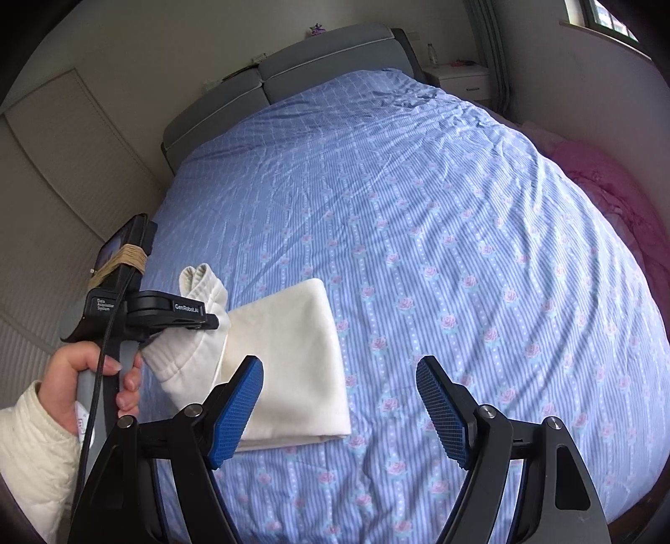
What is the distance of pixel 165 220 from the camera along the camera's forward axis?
3.404 ft

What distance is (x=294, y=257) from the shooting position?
0.51m

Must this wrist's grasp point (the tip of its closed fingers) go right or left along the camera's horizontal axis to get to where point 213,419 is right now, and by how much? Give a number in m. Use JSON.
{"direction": "left", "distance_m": 0.044}

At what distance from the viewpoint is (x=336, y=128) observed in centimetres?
82.1

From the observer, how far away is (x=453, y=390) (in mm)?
86

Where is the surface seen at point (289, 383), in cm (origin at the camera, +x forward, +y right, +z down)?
(35.8, -7.3, 13.9)

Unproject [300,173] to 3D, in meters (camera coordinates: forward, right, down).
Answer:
(0.692, -0.113, -0.332)

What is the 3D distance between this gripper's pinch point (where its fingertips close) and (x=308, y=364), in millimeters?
252

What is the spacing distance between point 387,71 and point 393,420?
154.4 centimetres

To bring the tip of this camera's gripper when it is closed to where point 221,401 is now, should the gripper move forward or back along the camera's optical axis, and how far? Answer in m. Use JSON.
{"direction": "back", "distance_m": 0.048}

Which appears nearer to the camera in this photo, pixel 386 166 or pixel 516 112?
pixel 386 166

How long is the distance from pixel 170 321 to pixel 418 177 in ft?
1.72

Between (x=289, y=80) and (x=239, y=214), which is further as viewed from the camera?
(x=289, y=80)

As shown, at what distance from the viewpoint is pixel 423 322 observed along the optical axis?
34.3cm

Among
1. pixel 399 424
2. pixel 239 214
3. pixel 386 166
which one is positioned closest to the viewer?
pixel 399 424

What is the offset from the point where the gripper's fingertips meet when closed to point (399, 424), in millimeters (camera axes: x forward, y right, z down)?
(157, 74, 134)

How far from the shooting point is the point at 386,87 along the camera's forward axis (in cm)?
93.5

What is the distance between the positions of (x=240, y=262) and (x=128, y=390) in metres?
0.45

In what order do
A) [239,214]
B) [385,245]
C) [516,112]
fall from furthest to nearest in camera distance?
[516,112]
[239,214]
[385,245]

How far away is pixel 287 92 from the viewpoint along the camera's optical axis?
3.944ft

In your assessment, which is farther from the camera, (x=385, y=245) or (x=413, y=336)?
(x=385, y=245)

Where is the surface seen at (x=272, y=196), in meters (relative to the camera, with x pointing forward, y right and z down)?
(0.674, -0.186, -0.256)

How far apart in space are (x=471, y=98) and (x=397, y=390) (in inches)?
72.95

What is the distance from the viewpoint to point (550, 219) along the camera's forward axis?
0.34 m

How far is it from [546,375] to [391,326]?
23.2 cm

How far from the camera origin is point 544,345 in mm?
257

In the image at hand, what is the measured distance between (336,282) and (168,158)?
1.92 metres
